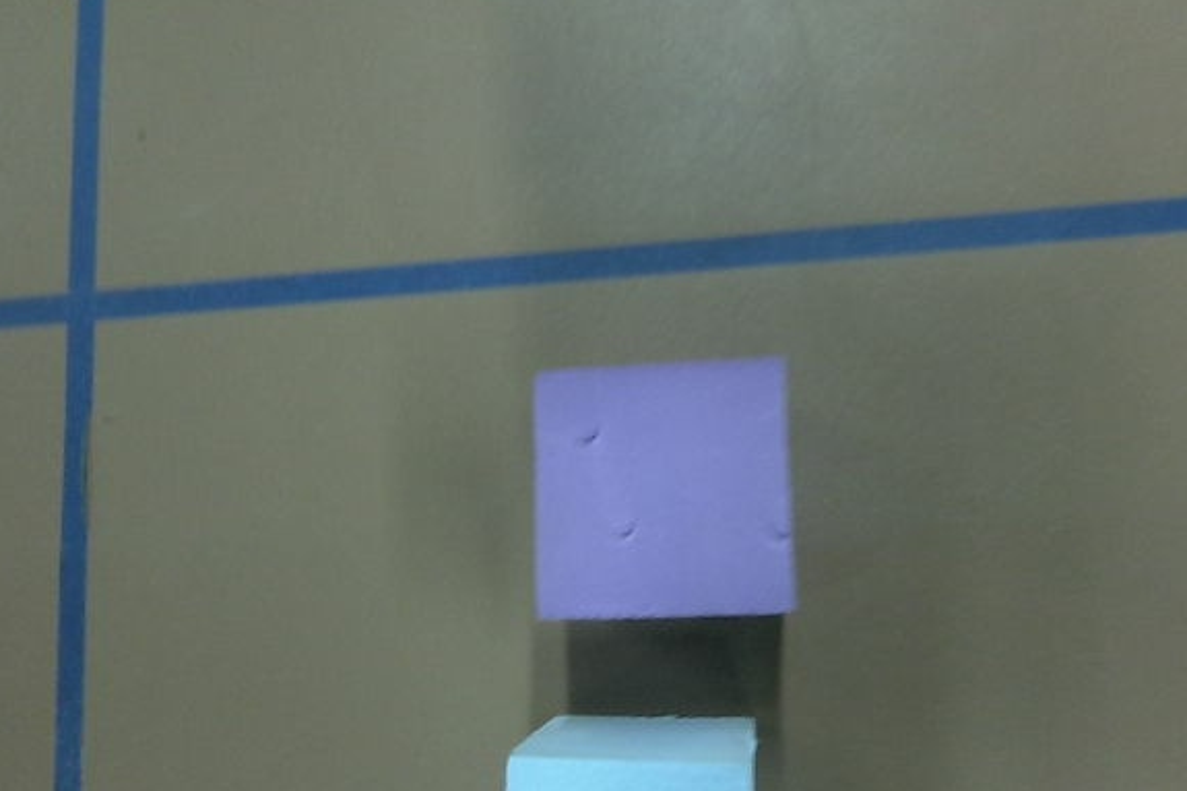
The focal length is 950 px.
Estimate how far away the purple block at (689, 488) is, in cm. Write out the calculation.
Actual size: about 6.0 cm
Edges: (538, 493), (790, 486)
Apparent size = sqrt((790 - 538)^2 + (493 - 486)^2) = 252 px
Distance = focal length * actual size / apparent size = 950 * 6.0 / 252 = 22.6 cm
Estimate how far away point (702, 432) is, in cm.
22.6
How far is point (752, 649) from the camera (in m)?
0.278
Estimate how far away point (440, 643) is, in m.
0.291
